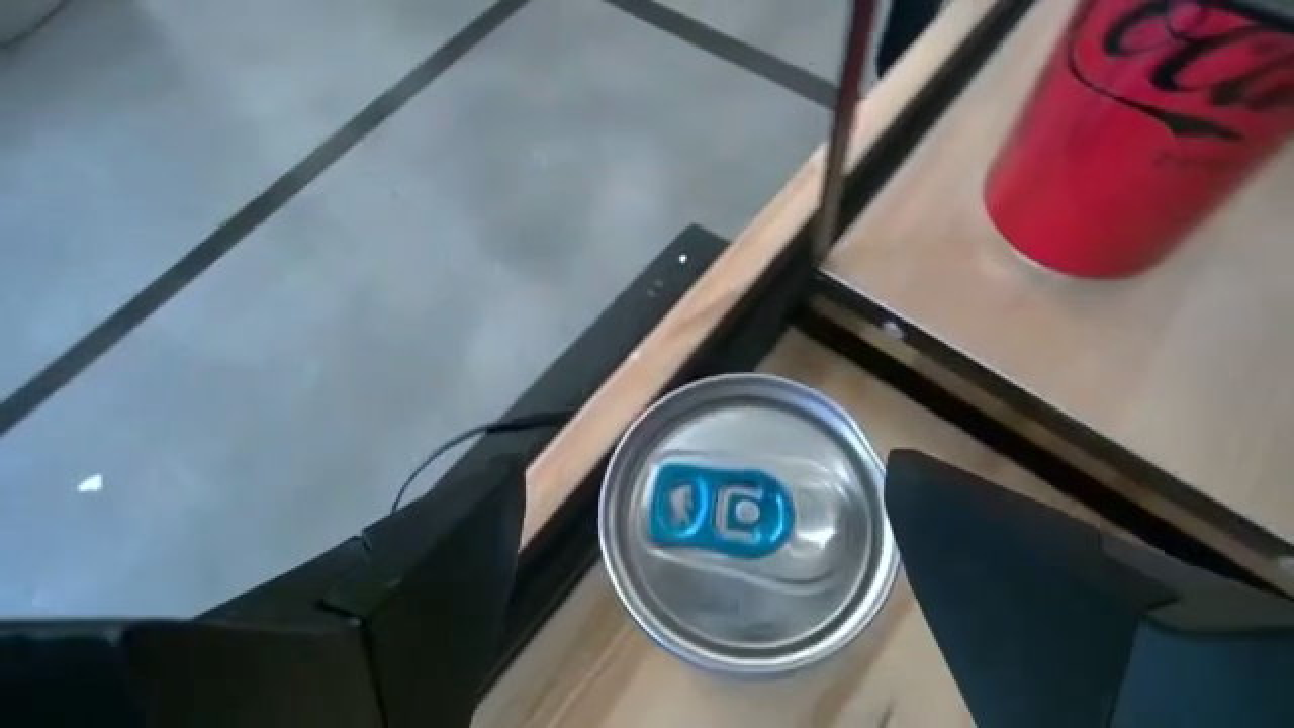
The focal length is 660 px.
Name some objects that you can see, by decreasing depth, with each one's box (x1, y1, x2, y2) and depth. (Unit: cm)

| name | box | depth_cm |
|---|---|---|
| silver soda can | [598, 374, 898, 677] | 22.3 |
| red soda can | [985, 0, 1294, 277] | 16.8 |

